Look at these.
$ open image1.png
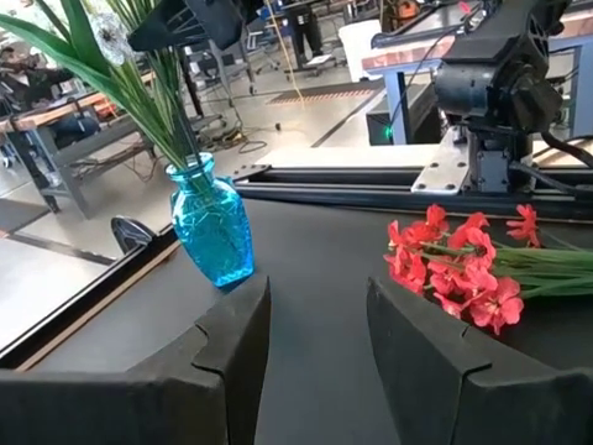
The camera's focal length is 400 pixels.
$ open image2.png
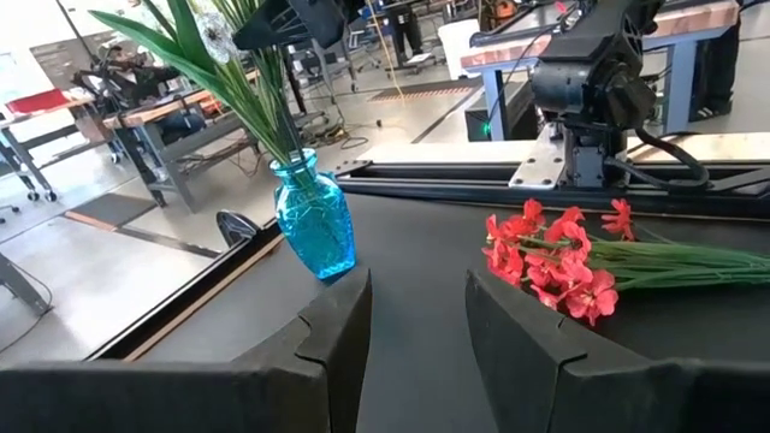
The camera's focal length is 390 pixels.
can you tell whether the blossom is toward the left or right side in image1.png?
left

